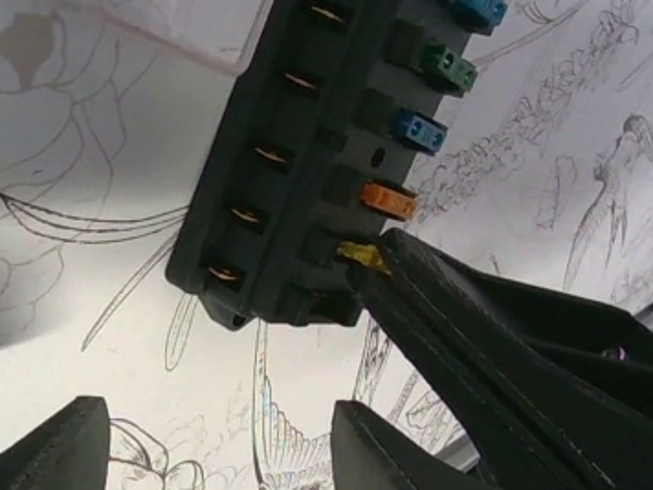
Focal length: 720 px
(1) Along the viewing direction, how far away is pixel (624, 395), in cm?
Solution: about 17.5 centimetres
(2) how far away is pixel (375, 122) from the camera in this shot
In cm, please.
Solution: about 16.5 centimetres
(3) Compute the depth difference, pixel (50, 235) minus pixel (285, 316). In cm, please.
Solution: about -2.6 centimetres
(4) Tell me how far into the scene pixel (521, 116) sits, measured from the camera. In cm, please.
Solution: about 29.7 centimetres
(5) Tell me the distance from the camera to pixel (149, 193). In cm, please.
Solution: about 16.2 centimetres
